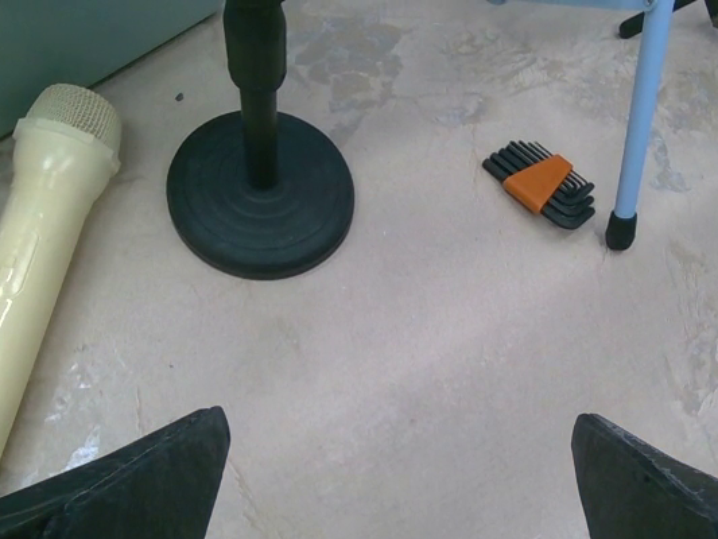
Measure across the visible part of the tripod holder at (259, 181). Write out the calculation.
Physical size ~ 8.8 cm
Edges: (167, 177), (303, 121)
Size in pixels = sqrt((303 - 167)**2 + (177 - 121)**2) = 147 px
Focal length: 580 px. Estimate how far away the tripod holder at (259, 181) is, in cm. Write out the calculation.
Depth = focal length * physical size / size in pixels = 580 * 8.8 / 147 = 34.7 cm
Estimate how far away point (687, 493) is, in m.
0.09
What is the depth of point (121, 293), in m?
0.32
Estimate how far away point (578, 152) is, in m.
0.42
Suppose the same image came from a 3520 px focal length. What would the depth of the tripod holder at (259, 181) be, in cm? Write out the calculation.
Depth = focal length * physical size / size in pixels = 3520 * 8.8 / 147 = 210.7 cm
